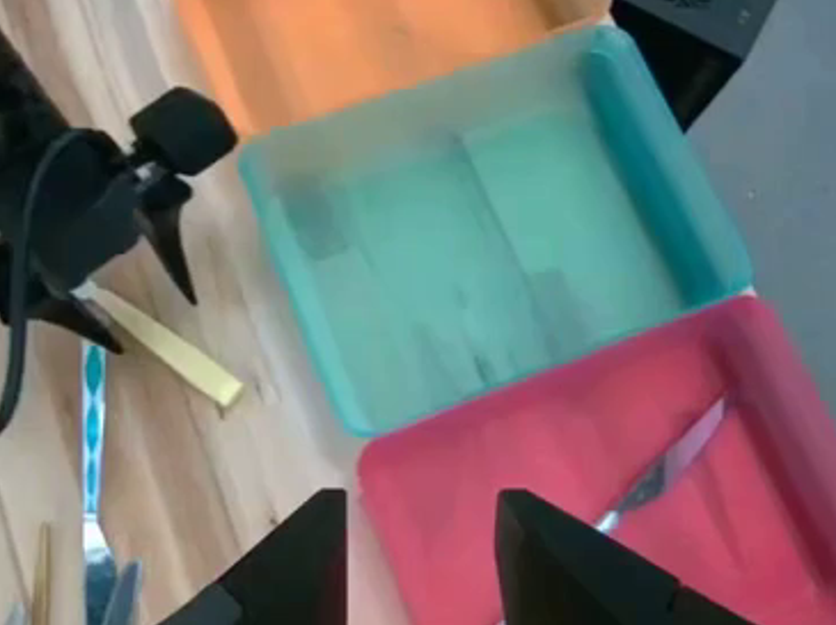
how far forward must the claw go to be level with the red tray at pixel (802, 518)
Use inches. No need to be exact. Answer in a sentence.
Looking down the gripper's axis, the fingertips are behind the red tray at pixel (802, 518) by 12 inches.
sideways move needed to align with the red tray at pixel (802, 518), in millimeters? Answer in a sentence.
To be in line with the red tray at pixel (802, 518), the fingertips should slide 261 millimeters right.
